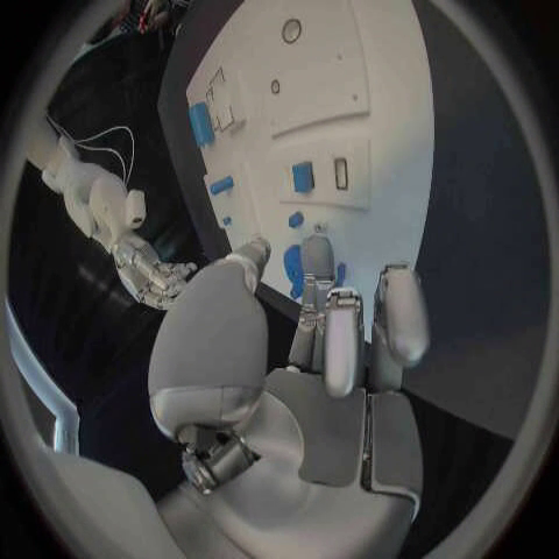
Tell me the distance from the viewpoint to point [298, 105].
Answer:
Roughly 116 mm.
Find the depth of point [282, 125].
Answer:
Roughly 138 mm.
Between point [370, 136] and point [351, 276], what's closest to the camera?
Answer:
Point [370, 136].
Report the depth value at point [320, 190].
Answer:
Roughly 151 mm.
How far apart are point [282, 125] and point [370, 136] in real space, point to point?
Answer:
Roughly 91 mm.
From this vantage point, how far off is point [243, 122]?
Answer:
Roughly 171 mm.
